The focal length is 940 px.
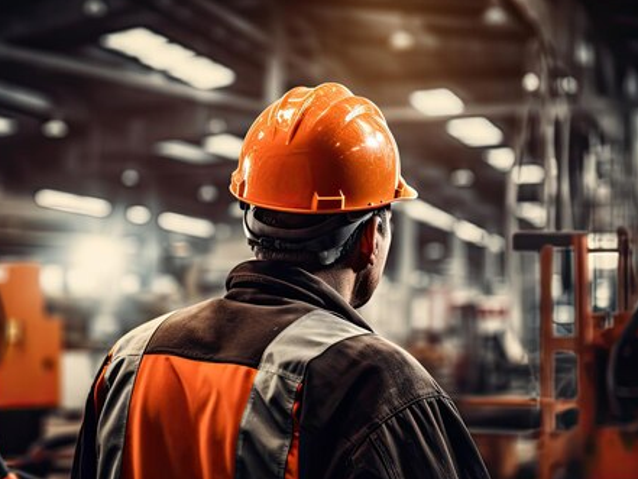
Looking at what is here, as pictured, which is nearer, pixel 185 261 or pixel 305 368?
pixel 305 368

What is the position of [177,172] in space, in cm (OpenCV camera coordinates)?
(-242, -113, 1588)

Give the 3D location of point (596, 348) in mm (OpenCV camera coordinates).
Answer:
(922, 360, 3163)

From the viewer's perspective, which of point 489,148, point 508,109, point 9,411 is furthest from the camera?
point 489,148

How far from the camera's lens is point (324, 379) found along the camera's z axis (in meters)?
1.58

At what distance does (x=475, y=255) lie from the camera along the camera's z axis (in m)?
35.0

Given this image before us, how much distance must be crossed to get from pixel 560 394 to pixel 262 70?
8.33 m

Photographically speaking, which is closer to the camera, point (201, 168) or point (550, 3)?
point (550, 3)

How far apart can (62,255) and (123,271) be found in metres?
1.71

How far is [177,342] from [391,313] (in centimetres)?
1859

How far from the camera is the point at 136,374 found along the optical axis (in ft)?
5.73

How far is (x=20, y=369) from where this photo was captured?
19.6 feet

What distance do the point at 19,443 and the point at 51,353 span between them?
62 cm

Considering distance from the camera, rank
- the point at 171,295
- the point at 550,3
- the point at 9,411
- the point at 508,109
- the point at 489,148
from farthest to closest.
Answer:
the point at 489,148 → the point at 171,295 → the point at 508,109 → the point at 550,3 → the point at 9,411

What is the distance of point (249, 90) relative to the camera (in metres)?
12.1

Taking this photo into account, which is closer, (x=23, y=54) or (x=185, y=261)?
(x=23, y=54)

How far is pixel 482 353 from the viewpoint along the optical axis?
14.4m

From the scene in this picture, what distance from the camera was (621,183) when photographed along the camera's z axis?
24.4 feet

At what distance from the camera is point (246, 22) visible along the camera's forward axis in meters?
9.27

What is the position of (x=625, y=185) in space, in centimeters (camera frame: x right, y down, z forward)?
(238, -42, 741)

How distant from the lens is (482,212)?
72.3 feet

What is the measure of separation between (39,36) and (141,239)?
26.9ft

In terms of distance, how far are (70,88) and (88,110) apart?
42cm
